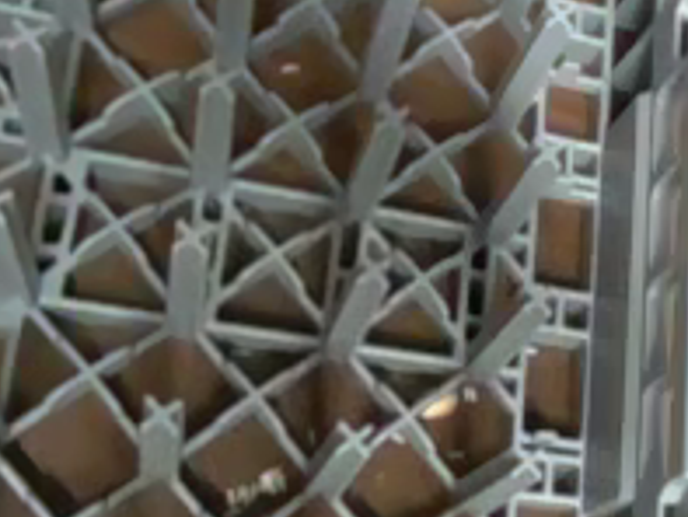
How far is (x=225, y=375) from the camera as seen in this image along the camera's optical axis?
418 millimetres

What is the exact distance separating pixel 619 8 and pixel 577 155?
6.9cm

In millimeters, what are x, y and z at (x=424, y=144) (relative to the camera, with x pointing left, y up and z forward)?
(-33, 43, 450)

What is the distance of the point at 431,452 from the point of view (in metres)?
0.412

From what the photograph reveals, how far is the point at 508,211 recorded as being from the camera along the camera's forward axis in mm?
411

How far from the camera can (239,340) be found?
1.390 feet

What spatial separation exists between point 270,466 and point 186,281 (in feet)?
0.229

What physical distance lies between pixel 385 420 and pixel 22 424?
0.118 m

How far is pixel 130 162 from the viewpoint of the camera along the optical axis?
43.8 centimetres

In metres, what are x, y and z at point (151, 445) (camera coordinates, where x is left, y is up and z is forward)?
(0.060, -0.061, 0.392)

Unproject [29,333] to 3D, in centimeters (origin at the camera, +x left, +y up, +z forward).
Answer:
(10.0, -2.7, 41.7)

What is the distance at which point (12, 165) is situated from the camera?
1.424 ft

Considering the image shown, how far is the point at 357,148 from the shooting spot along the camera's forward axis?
0.454 m

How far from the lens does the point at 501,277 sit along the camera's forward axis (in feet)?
1.454

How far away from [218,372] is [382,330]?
0.060 m

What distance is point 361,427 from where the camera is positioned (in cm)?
41.5
